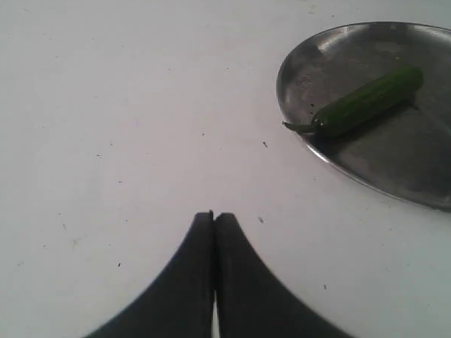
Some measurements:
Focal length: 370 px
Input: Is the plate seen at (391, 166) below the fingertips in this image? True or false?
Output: False.
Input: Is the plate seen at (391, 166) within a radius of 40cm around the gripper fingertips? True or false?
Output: True.
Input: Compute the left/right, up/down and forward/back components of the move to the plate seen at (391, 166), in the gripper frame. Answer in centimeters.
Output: Move the gripper 13.5cm to the right, 4.3cm down and 15.5cm forward.
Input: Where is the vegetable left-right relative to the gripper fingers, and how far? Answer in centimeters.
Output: Should be 12.7cm to the right.
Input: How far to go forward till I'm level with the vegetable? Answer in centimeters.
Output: Something like 19.9cm.
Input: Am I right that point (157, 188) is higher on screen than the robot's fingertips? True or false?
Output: True.
